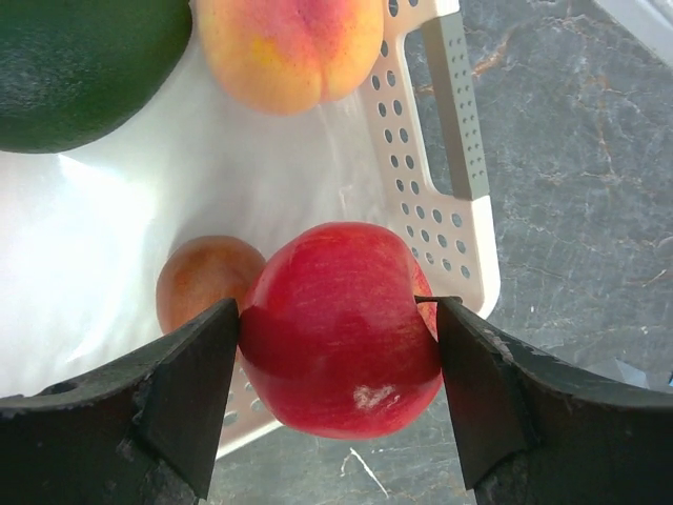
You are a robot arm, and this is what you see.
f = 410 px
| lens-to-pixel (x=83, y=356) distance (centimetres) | 22.2 |
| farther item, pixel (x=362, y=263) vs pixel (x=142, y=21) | pixel (x=142, y=21) |
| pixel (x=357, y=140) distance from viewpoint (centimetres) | 24.8 |
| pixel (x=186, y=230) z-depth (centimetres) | 22.6 |
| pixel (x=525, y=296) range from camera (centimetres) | 33.5 |
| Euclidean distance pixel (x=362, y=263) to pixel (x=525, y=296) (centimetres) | 24.9 |
